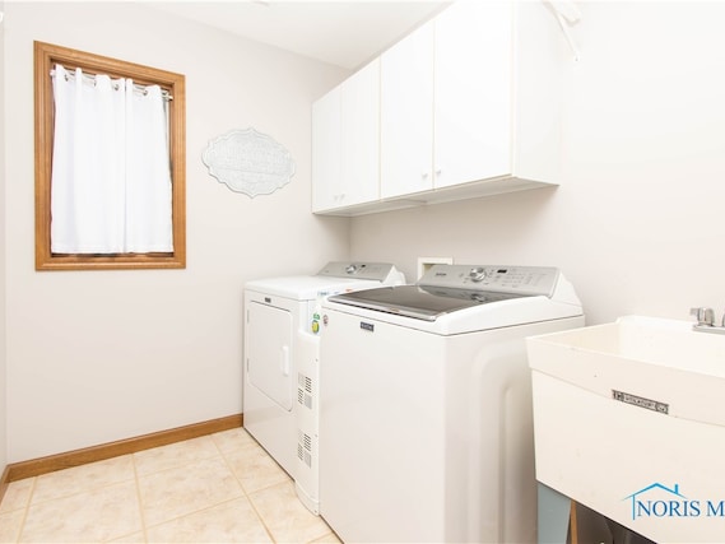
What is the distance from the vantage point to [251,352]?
2338 mm

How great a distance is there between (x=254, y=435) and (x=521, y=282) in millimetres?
1780

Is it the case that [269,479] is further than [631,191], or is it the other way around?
[269,479]

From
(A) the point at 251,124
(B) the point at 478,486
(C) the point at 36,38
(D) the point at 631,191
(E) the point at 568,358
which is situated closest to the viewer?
(E) the point at 568,358

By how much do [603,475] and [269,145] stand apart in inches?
94.7

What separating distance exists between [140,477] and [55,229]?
1.33m

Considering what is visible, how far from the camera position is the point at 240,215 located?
8.14 feet

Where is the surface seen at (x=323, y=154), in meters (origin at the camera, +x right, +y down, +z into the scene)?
(-0.26, -0.78, 2.57)

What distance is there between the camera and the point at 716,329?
1.16 metres

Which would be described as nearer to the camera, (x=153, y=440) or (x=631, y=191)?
(x=631, y=191)

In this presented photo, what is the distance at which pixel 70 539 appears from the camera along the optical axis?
1505 millimetres

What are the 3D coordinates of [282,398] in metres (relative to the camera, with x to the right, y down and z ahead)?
(-0.41, 0.65, 1.98)

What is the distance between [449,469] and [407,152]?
4.47ft

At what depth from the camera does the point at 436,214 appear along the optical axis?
7.21 feet

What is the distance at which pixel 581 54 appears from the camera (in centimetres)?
158

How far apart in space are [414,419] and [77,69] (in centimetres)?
237

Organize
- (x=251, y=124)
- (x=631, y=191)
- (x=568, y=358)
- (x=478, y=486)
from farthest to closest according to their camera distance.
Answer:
1. (x=251, y=124)
2. (x=631, y=191)
3. (x=478, y=486)
4. (x=568, y=358)

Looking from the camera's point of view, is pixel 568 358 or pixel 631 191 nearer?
pixel 568 358

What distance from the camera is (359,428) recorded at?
1.41m

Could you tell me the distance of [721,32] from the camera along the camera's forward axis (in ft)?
4.00

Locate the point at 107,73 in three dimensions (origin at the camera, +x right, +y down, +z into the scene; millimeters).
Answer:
(-1382, -1078, 2090)

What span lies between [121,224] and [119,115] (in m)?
0.60

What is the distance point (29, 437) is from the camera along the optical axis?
6.33ft
